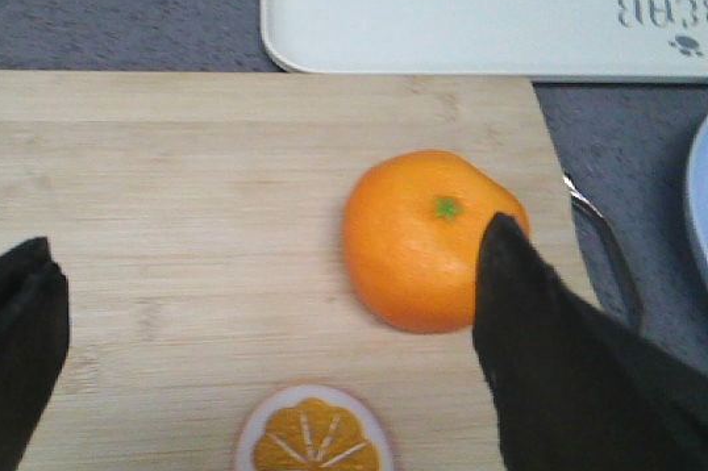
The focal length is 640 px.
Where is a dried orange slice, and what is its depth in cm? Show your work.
Location: (311, 440)
Endpoints: (240, 438), (386, 438)
Apparent span = 386 - 240 = 146 px
True span: about 5.5 cm
Depth = focal length * true span / apparent span = 640 * 5.5 / 146 = 24.1 cm
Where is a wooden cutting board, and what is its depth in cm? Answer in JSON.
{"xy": [186, 194], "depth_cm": 30.4}
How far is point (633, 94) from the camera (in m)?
0.388
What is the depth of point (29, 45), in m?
0.373
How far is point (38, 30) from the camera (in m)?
0.381
